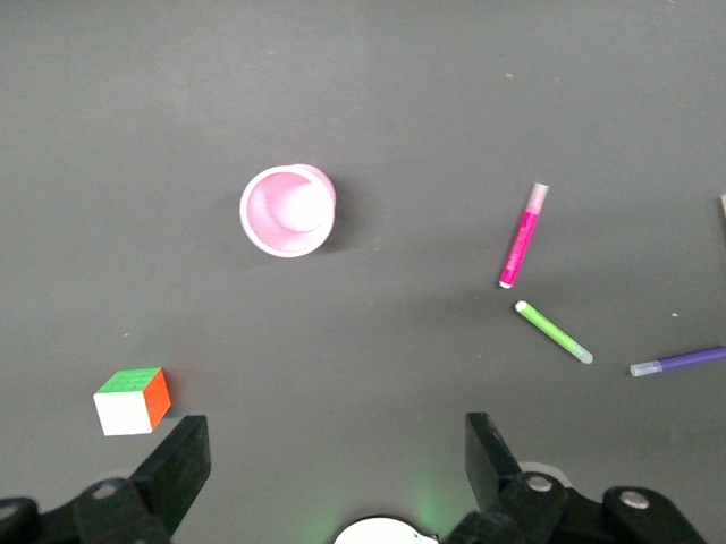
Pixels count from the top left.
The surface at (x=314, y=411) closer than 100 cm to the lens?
yep

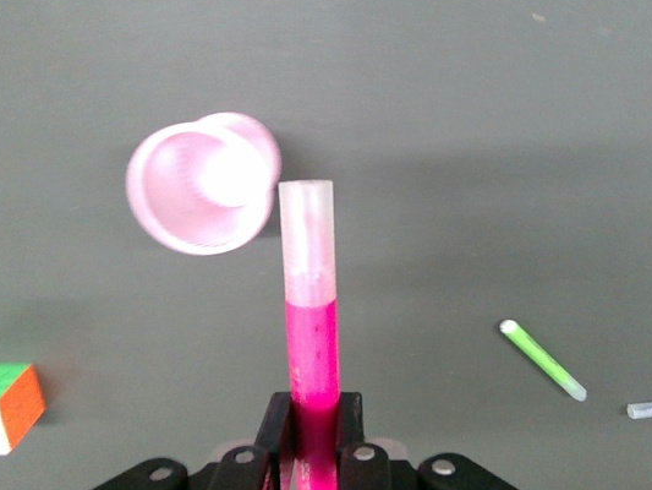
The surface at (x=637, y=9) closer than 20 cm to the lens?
nope

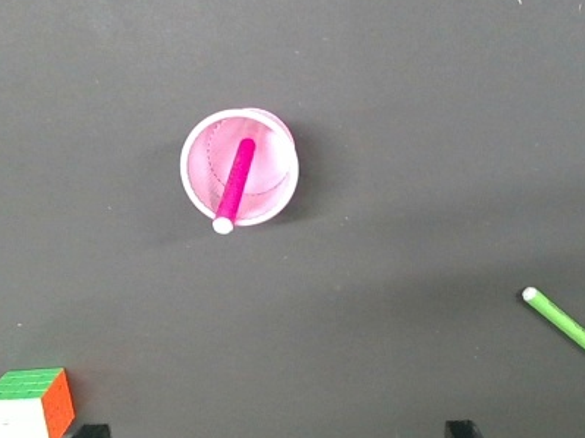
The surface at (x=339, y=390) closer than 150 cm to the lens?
yep

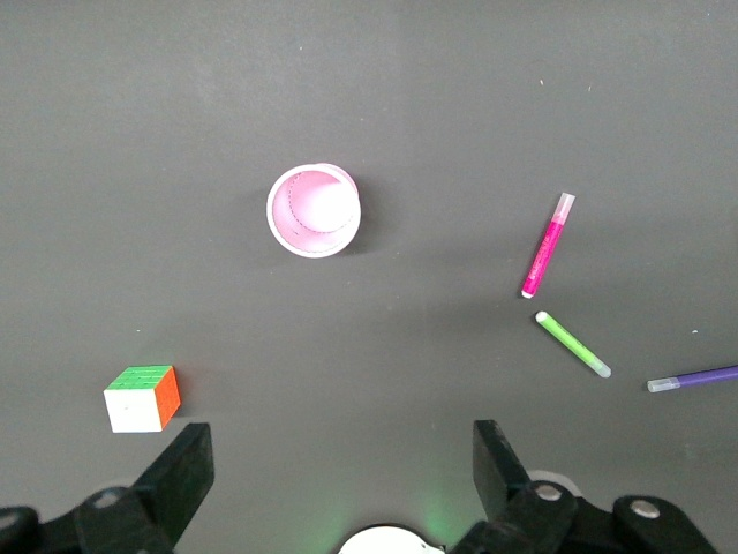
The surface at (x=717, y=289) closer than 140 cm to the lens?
yep

